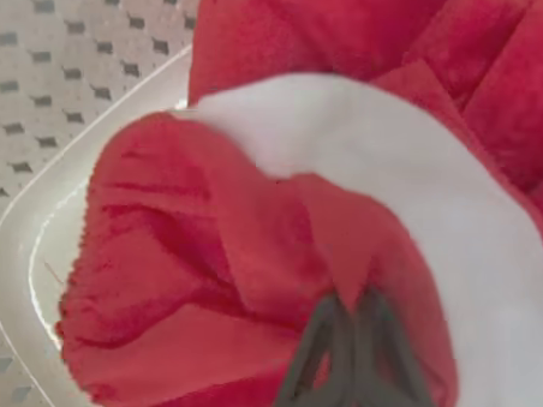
Q1. How far is point x=46, y=45 from where the picture was taken?
a. 0.082 meters
b. 0.118 meters
c. 0.057 meters
d. 0.171 meters
A1. d

Q2. Distance of point x=13, y=323 relative to point x=177, y=65?
a. 0.107 meters
b. 0.054 meters
A2. a

Q3. Which one is deeper in the image, point x=89, y=120 or point x=73, y=27?
a. point x=73, y=27
b. point x=89, y=120
A3. b

